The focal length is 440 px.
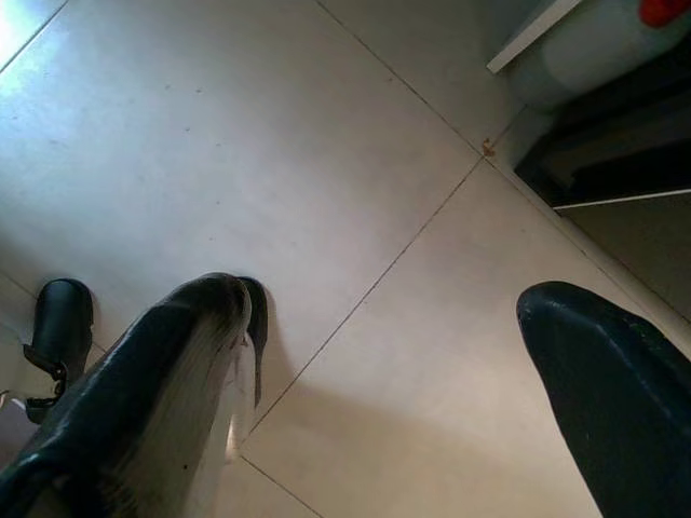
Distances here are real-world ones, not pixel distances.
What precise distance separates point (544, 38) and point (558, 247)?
0.320 metres

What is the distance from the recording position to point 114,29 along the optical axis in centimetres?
58.8

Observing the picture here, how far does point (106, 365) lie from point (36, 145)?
670 mm

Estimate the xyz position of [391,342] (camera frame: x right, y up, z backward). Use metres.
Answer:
(0.074, -0.132, -0.677)

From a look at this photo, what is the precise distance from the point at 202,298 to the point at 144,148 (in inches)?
23.63

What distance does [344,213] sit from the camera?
0.644 metres

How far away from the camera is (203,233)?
24.49 inches

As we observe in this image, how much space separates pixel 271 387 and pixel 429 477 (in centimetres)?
30.3

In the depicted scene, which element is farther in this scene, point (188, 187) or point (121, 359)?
point (188, 187)

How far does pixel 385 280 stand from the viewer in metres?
0.663

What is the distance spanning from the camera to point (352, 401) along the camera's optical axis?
68.0 centimetres

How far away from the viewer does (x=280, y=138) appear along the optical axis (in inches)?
24.46

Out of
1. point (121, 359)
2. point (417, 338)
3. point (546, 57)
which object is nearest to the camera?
point (121, 359)

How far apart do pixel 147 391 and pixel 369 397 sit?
0.658 metres

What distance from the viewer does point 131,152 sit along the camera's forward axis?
1.974ft

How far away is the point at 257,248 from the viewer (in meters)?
0.633

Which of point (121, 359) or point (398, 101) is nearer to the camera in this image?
point (121, 359)

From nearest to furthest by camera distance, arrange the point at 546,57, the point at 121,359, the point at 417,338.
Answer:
1. the point at 121,359
2. the point at 546,57
3. the point at 417,338

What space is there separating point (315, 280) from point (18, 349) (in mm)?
386

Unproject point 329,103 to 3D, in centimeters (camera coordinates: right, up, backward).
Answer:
(-2.0, 22.2, -62.5)

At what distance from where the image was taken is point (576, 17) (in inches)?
19.85

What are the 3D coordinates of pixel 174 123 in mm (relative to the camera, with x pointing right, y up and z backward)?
(-235, 187, -604)

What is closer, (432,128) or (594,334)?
(594,334)
